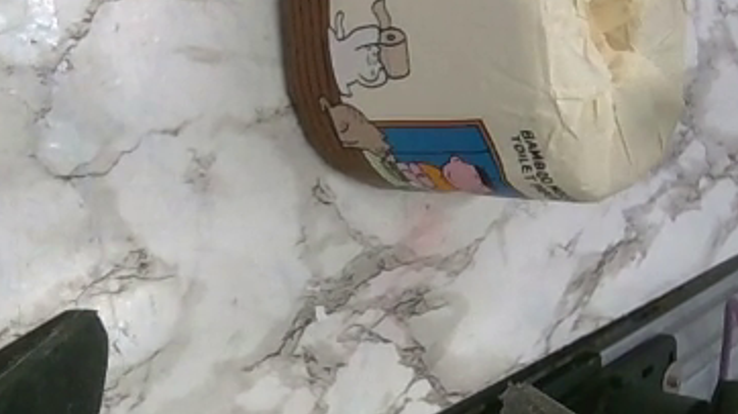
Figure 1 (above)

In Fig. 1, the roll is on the right.
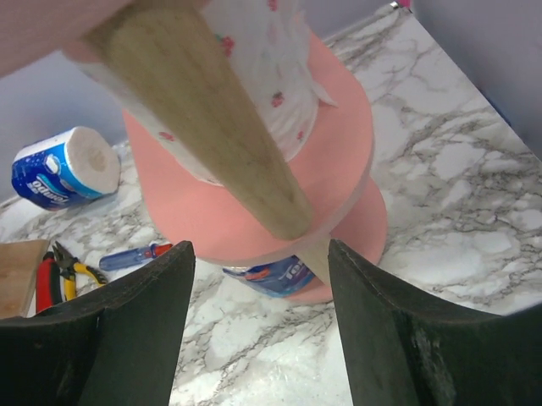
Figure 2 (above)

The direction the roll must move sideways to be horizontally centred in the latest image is right.
